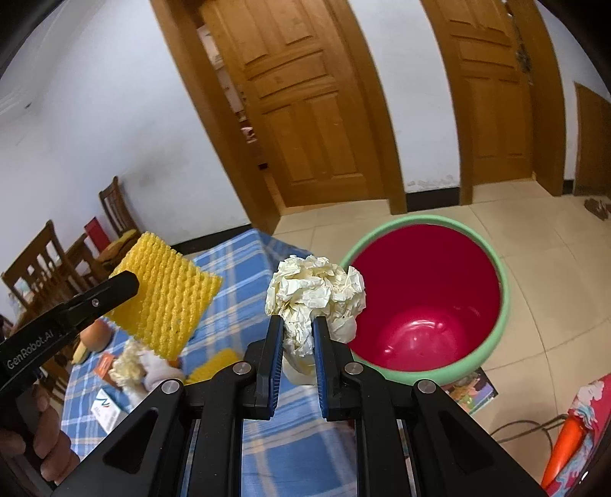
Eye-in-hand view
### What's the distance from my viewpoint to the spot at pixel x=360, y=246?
13.7 inches

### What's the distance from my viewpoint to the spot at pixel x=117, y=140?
47.2 inches

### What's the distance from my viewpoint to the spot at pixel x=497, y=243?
33.7 inches

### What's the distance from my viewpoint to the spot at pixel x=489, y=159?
43.4 inches

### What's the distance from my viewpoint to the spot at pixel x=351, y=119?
46.8 inches

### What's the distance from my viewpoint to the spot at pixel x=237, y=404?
2.4 inches

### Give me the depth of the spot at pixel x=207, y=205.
59.7 inches

